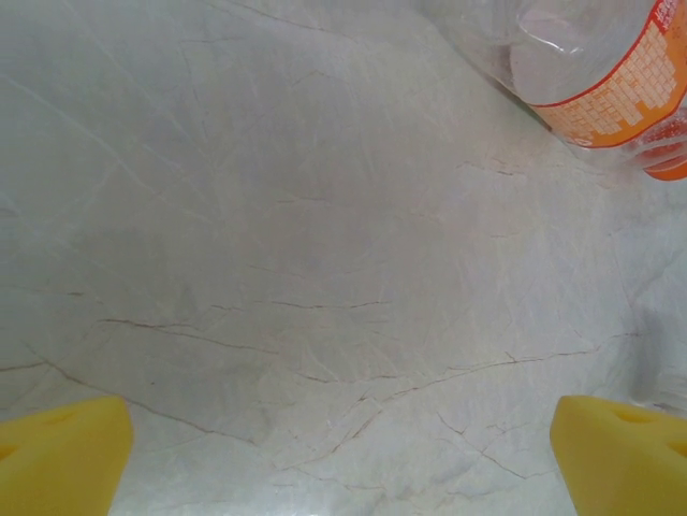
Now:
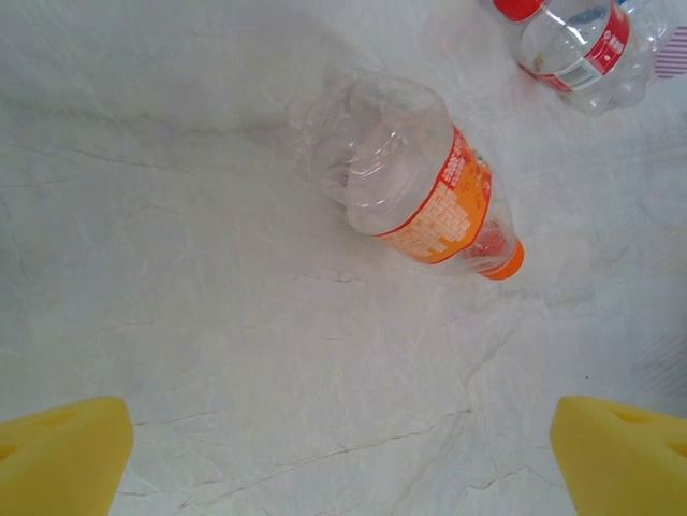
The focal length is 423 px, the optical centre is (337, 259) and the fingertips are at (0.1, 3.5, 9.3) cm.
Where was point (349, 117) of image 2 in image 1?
out of view
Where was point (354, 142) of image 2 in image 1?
out of view
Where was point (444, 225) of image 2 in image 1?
[648, 83]
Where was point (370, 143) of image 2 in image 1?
out of view
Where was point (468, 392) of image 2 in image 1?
[635, 314]
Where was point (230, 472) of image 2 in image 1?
[404, 369]
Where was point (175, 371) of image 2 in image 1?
[348, 254]
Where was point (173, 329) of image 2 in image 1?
[344, 208]
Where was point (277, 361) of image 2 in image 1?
[445, 255]
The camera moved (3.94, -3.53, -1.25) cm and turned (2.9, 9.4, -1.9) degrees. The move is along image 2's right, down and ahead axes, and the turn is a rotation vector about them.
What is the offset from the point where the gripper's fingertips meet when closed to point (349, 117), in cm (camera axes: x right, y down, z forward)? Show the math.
In image 1: out of view, so can't triangulate
Estimated depth ~ 15.3 cm
Right of the camera = (x - centre x) * depth / focal length = (349 - 337) * 15.3 / 423 = 0.4 cm
Down from the camera = (y - centre y) * depth / focal length = (117 - 259) * 15.3 / 423 = -5.1 cm
Offset = (right, down, depth) - fingertips = (0.4, -5.1, 15.3) - (0.1, 3.5, 9.3) = (0.3, -8.6, 6.0) cm
Between the fingers? no
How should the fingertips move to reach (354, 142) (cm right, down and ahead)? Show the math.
In image 1: out of view, so can't triangulate
Estimated depth ~ 15.3 cm
Right of the camera = (x - centre x) * depth / focal length = (354 - 337) * 15.3 / 423 = 0.6 cm
Down from the camera = (y - centre y) * depth / focal length = (142 - 259) * 15.3 / 423 = -4.2 cm
Offset = (right, down, depth) - fingertips = (0.6, -4.2, 15.3) - (0.1, 3.5, 9.3) = (0.5, -7.7, 6.0) cm
Between the fingers? no
